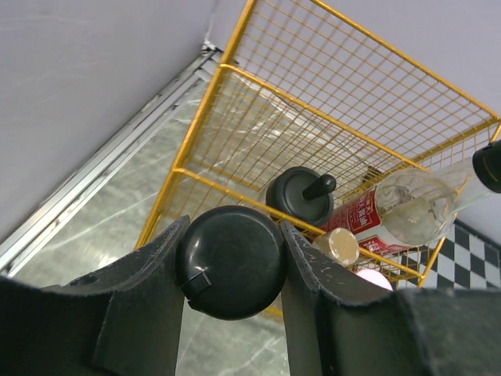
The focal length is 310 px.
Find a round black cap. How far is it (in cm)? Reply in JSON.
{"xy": [231, 263], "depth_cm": 10.7}
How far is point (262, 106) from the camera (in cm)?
49.5
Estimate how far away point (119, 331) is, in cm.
6.4
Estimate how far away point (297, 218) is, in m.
0.275
